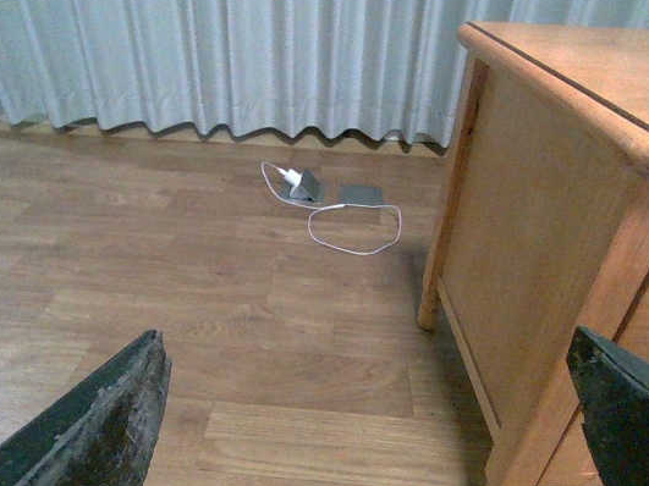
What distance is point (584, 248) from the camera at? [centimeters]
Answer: About 38.1 centimeters.
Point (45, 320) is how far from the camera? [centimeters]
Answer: About 91.8 centimeters.
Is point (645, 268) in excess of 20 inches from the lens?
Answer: Nope.
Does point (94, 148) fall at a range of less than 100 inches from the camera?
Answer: Yep.
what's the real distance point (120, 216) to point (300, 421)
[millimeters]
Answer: About 795 millimeters.
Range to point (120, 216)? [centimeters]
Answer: About 126.3 centimeters.
